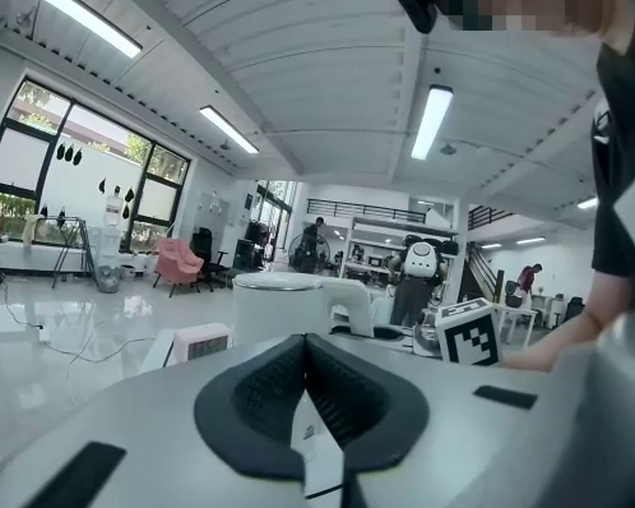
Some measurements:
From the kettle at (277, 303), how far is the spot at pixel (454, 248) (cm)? I'd say 366.0 cm.
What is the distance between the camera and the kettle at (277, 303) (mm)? I'd say 209 mm.
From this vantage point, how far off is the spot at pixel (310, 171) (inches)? Its depth is about 155.9 in.
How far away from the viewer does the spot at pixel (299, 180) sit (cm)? Approximately 401.4 cm.
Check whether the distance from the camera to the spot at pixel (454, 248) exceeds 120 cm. Yes
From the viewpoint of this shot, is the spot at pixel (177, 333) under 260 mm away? No
